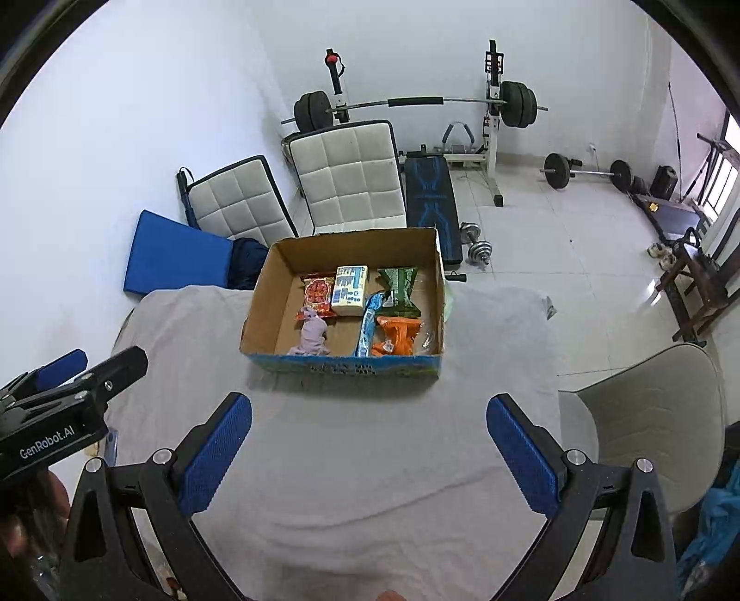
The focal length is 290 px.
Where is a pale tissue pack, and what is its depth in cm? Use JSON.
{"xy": [350, 295], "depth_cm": 52.3}
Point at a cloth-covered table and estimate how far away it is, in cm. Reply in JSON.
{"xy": [360, 444], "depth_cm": 42.7}
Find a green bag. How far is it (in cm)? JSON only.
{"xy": [396, 290], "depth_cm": 50.2}
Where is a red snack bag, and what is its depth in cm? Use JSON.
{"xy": [318, 295], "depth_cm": 55.3}
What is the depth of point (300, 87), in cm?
147.7
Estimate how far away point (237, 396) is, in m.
0.10
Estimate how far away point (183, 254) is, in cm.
84.7
